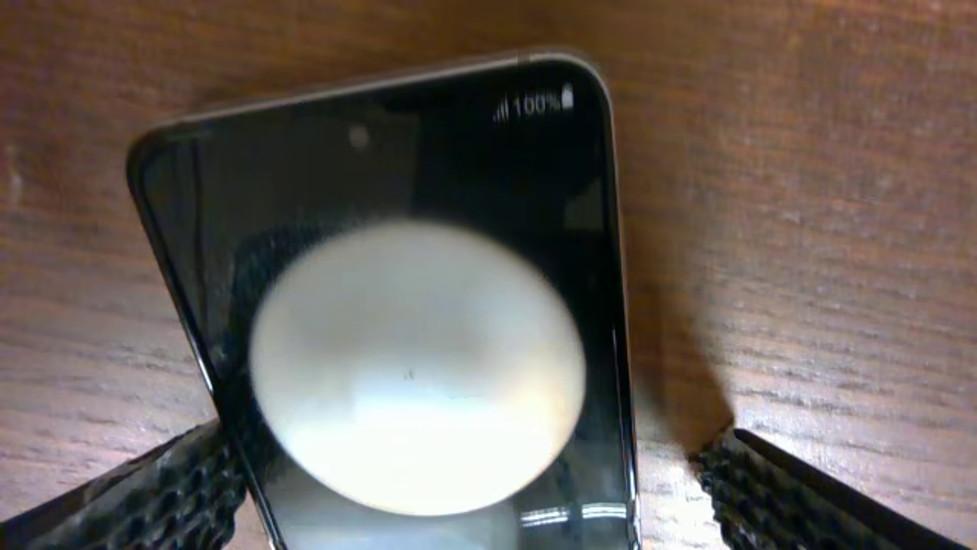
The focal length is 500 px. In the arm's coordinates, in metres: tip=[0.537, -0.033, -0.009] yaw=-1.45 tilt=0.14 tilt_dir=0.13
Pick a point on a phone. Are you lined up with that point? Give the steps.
Phone: at (466, 144)
Going straight down, the gripper lands at: (484, 451)
Error right in the picture ≈ -0.003 m
Error up in the picture ≈ 0.058 m
Picture right, in the arm's axes = (cos(yaw), sin(yaw)) = (cos(-1.45), sin(-1.45)) = (0.121, -0.993)
Picture up, in the arm's axes = (-sin(yaw), cos(yaw)) = (0.993, 0.121)
Move = error right × picture right + error up × picture up = -0.003 × (0.121, -0.993) + 0.058 × (0.993, 0.121) = (0.057, 0.010) m
New position = tip + move = (0.537, -0.033) + (0.057, 0.010) = (0.594, -0.023) m
Distance to move = √(0.057² + 0.010²) = 0.058 m
Lined up (within 0.02 m)? 0.058 ≥ 0.02, so no
